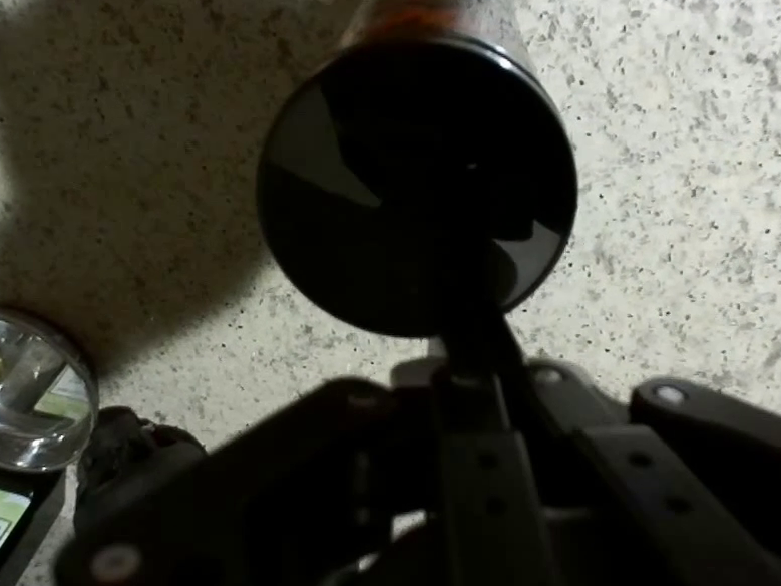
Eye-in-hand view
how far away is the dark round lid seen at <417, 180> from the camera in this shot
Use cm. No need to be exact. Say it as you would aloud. Seventeen centimetres.
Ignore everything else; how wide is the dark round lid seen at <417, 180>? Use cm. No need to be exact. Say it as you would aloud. Seven centimetres.
